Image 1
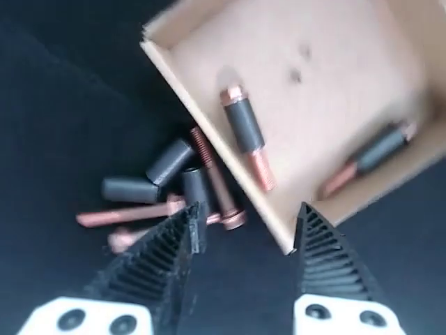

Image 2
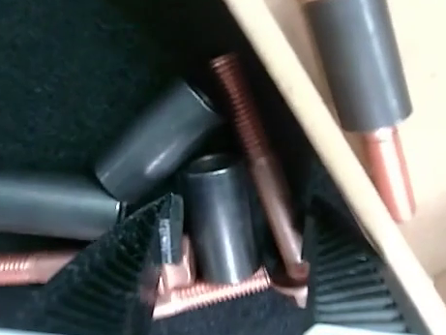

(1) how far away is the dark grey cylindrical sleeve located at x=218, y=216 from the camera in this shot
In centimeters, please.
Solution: 12.9 centimetres
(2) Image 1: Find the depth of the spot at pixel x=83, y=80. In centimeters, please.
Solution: 22.3 centimetres
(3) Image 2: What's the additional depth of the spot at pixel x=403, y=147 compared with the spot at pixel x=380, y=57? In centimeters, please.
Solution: 2.5 centimetres
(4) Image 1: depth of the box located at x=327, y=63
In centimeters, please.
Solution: 22.5 centimetres
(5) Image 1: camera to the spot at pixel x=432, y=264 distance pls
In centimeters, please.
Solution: 25.4 centimetres
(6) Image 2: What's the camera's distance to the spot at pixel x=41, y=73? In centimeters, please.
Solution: 12.7 centimetres
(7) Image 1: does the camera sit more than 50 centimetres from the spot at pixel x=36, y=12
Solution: no
